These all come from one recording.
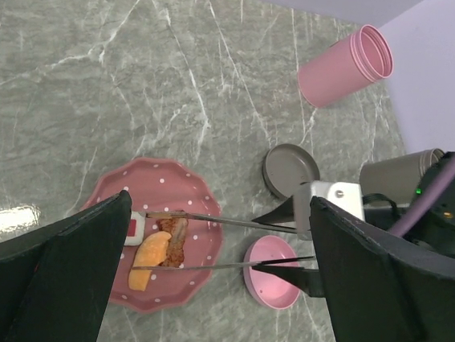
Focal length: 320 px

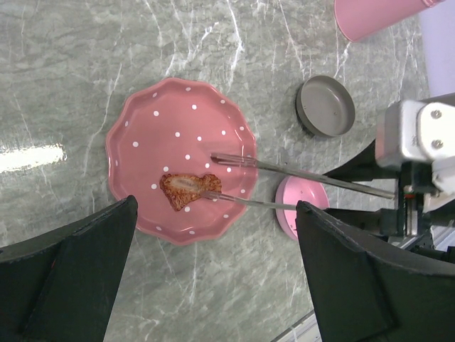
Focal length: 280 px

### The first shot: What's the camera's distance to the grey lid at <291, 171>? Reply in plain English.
58.9 centimetres or so.

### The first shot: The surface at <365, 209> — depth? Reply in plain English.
I'd estimate 29.7 centimetres.

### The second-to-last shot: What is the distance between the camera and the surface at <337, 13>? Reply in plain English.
The depth is 80.1 centimetres.

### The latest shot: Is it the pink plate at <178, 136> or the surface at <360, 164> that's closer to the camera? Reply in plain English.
It's the surface at <360, 164>.

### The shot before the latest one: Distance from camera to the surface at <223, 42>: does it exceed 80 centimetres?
no

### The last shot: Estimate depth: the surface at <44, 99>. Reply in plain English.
Somewhere near 27.3 centimetres.

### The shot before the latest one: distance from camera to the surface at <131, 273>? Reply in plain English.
About 39.0 centimetres.

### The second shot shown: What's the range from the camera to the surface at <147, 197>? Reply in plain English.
31.6 centimetres or so.

